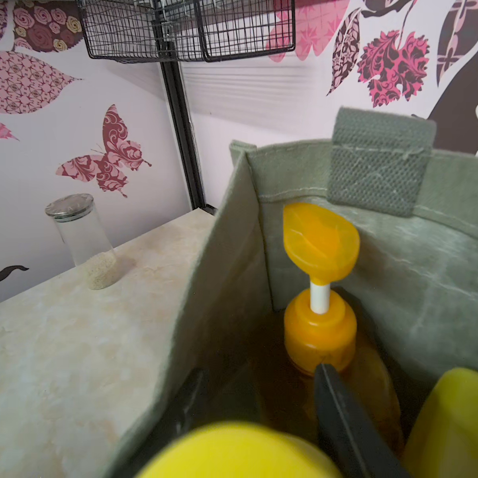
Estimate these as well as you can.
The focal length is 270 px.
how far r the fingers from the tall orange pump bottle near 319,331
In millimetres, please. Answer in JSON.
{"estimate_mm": 41}
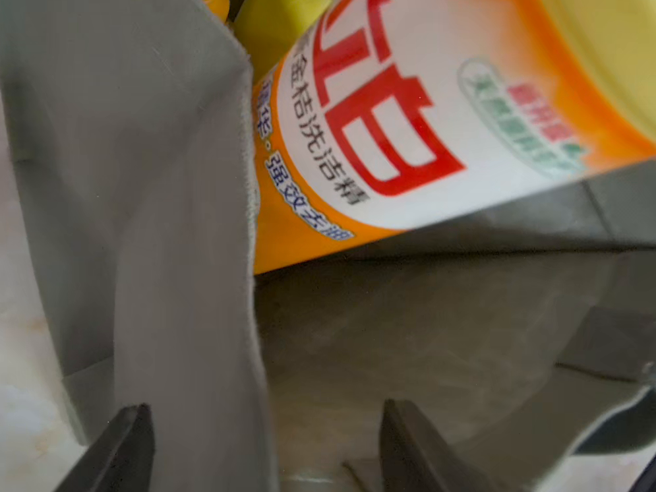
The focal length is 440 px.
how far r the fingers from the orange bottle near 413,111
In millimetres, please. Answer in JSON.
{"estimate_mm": 70}
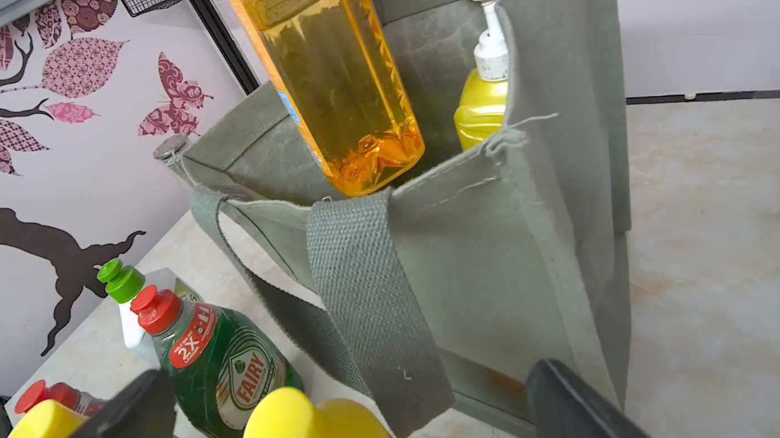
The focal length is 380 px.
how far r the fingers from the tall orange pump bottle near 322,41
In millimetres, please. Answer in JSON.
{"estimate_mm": 164}
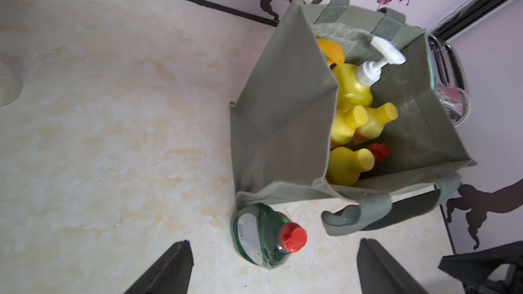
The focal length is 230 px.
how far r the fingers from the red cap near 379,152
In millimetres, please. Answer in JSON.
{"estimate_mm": 318}
